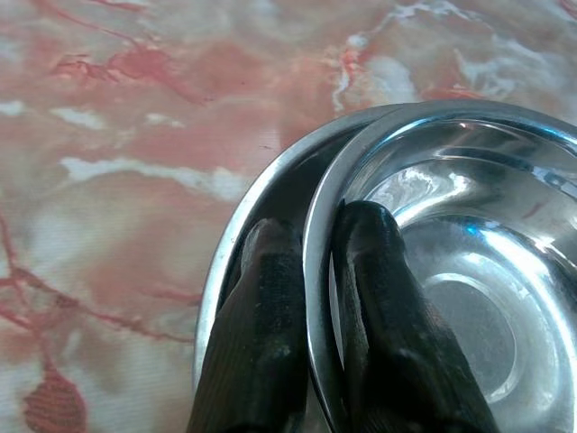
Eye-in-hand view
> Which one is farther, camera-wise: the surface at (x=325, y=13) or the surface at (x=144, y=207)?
That's the surface at (x=325, y=13).
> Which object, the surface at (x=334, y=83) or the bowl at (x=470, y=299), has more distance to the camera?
The surface at (x=334, y=83), it's more distant.
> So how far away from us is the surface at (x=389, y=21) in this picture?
The camera is 24 cm from the surface at (x=389, y=21).
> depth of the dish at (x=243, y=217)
Looks like 14 cm.
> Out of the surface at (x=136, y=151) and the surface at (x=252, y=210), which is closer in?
The surface at (x=252, y=210), I think.
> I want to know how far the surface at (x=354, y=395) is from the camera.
Roughly 6 cm.
